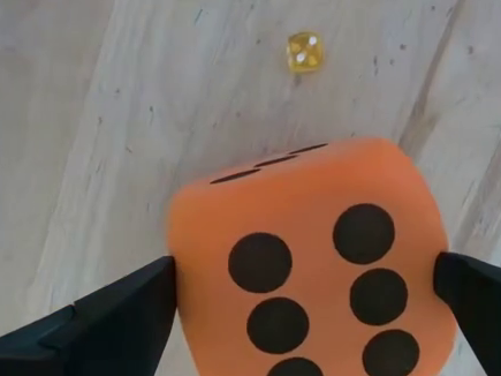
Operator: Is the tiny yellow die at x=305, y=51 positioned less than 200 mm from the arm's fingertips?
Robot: yes
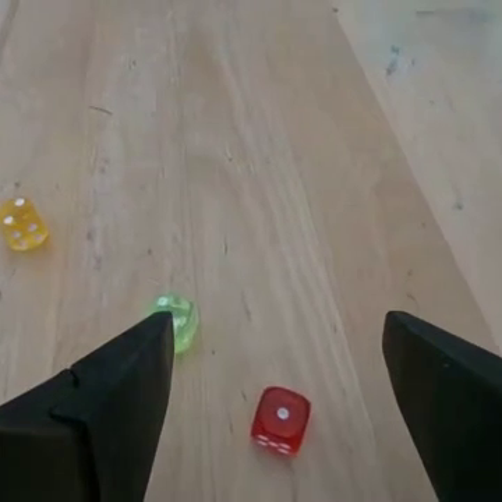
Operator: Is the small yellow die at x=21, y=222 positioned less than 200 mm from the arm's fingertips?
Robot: yes
